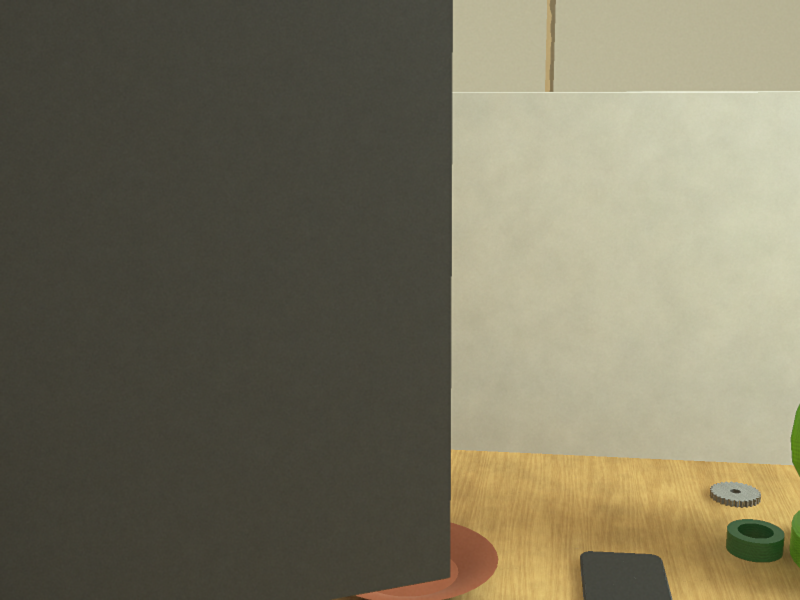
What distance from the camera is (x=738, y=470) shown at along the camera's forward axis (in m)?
1.163

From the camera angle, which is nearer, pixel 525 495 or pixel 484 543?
pixel 484 543

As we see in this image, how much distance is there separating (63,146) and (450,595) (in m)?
0.524

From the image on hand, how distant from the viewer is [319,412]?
57.6 cm

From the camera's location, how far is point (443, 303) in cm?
58.7

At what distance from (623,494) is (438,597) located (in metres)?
0.313

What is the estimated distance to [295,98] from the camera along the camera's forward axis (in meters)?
0.534

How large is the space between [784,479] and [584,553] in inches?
12.12

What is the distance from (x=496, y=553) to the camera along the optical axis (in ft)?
3.080

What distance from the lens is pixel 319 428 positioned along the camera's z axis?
1.897 ft

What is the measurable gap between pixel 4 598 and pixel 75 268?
0.175m

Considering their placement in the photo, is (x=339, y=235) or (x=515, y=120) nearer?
(x=339, y=235)

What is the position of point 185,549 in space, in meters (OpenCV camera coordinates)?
(-0.115, 0.134, 0.567)

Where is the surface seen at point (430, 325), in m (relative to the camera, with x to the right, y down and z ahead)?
(0.017, 0.014, 0.587)

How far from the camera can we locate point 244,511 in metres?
0.574

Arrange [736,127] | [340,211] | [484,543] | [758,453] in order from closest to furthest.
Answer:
[340,211]
[484,543]
[736,127]
[758,453]

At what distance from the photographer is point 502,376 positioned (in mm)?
1497
